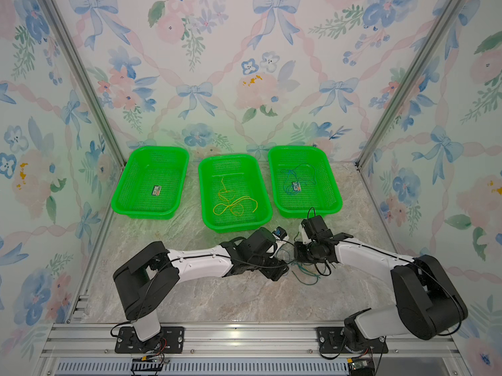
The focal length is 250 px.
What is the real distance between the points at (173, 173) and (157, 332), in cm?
70.4
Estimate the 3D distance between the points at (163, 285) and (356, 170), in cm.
112.3
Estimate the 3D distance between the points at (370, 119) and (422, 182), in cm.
34.4
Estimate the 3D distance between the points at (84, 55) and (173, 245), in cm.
74.6
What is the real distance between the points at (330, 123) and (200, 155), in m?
0.615
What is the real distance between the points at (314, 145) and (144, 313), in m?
1.029
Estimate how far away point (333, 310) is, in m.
0.818
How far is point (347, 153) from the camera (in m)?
1.232
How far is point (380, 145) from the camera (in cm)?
112.8
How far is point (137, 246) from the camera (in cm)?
95.8
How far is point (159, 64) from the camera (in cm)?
90.9
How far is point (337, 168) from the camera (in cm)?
122.6
